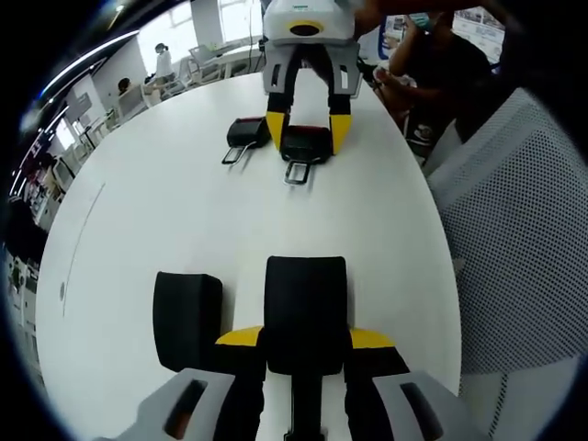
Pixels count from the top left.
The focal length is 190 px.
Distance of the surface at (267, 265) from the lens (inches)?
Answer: 4.6 inches.
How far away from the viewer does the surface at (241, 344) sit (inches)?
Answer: 3.2 inches.
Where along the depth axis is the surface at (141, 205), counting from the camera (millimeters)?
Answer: 193 millimeters.
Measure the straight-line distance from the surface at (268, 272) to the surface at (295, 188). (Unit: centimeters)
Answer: 10.4 centimeters.
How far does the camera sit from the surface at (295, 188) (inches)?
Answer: 7.5 inches.
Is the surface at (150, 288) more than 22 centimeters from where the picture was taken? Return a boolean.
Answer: False
